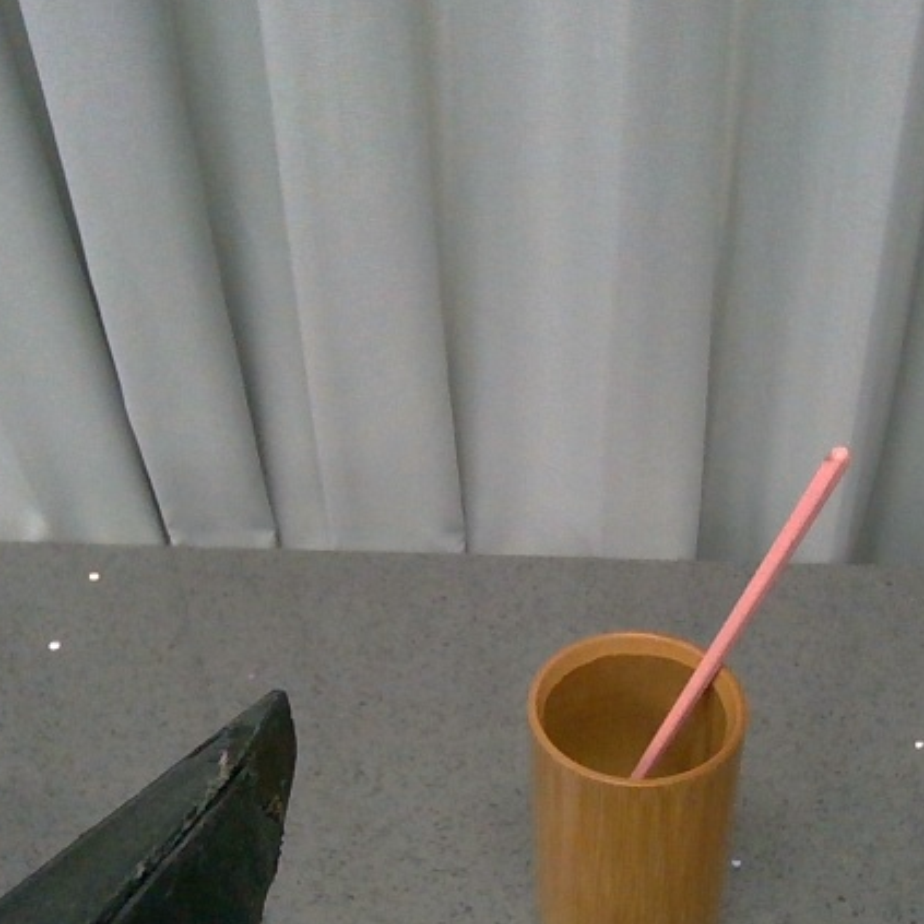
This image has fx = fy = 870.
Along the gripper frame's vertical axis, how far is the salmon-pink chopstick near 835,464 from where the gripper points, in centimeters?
7 centimeters down
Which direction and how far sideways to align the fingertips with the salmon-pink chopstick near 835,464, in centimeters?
9 centimeters right
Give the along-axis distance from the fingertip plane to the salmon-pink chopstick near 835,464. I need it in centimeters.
20 centimeters
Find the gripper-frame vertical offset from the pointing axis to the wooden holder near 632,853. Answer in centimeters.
18 centimeters down
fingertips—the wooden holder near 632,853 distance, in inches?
9 inches
